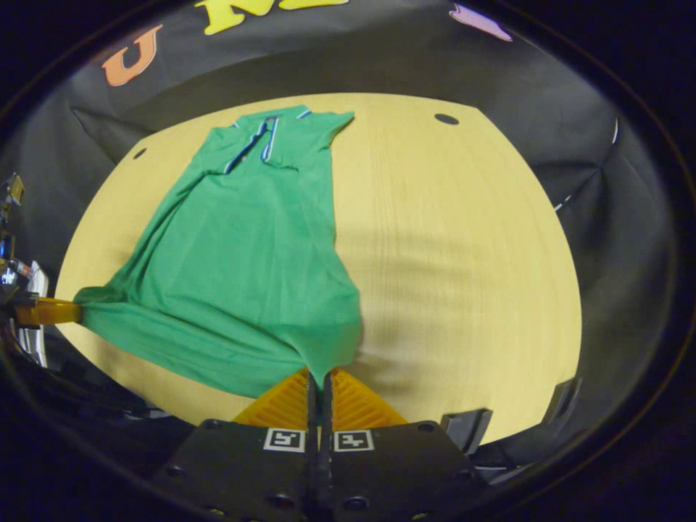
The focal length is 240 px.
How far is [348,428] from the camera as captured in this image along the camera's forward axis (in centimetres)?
7.3

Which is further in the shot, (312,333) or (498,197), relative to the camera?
(498,197)

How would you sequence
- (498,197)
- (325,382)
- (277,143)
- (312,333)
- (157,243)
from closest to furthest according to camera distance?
(325,382) < (312,333) < (157,243) < (498,197) < (277,143)

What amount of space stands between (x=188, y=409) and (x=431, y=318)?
290 millimetres

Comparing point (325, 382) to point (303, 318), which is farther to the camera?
point (303, 318)

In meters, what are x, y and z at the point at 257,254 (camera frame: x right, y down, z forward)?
(-0.099, -0.009, 0.239)

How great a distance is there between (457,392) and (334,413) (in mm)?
162

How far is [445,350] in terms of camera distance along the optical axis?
0.639ft

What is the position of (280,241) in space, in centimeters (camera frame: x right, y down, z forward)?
(-7.3, -2.5, 24.5)

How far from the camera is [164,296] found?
0.211 metres

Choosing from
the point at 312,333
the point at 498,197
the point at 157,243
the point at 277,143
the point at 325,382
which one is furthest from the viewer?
the point at 277,143

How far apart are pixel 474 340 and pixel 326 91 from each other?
665 mm

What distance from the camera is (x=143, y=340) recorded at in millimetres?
182

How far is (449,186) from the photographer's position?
283mm

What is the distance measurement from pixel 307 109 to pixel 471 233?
1.392 ft

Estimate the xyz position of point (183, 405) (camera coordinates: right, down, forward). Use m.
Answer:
(-0.179, 0.186, 0.160)

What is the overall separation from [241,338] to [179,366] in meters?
0.095

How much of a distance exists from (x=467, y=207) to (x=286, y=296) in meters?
0.252

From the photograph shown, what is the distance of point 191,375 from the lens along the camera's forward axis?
0.571 ft

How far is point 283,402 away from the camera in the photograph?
0.295 ft

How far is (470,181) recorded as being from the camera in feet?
0.945

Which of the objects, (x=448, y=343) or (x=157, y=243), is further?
(x=157, y=243)

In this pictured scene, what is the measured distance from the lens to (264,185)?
28.5cm
